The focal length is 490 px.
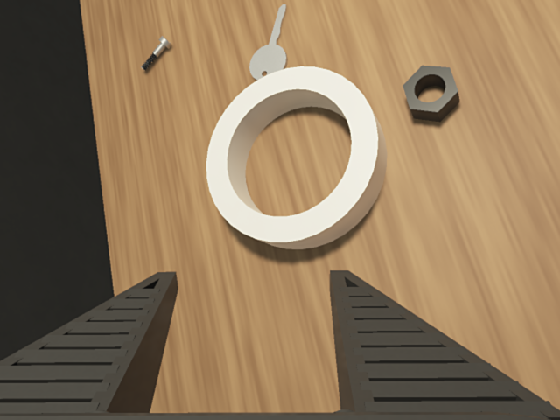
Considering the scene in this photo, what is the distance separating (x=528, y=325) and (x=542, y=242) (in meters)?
0.04

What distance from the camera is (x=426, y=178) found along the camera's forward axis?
0.27 meters

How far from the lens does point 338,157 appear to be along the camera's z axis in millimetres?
289

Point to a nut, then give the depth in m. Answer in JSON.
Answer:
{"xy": [428, 80], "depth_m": 0.270}

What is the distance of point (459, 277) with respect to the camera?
0.808ft

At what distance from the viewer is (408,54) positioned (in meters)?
0.29

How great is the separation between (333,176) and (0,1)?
0.86 m

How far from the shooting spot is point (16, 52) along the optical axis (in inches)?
33.79

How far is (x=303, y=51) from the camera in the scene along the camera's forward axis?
31.6cm

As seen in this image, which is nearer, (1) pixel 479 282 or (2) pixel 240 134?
(1) pixel 479 282

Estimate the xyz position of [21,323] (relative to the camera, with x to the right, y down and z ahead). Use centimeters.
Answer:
(-35.9, 15.7, 67.9)

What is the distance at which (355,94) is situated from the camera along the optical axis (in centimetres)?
26.7

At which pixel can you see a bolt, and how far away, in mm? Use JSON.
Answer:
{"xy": [157, 52], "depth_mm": 359}

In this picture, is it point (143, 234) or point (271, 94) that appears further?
point (143, 234)

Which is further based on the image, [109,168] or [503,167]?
[109,168]

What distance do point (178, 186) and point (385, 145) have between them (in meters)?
0.14

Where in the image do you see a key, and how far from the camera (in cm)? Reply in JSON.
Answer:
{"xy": [270, 52], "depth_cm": 32.3}

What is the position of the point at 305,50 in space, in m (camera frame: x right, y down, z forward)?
(0.017, -0.103, 0.315)

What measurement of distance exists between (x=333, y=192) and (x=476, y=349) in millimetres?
104

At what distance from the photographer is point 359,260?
0.882 ft
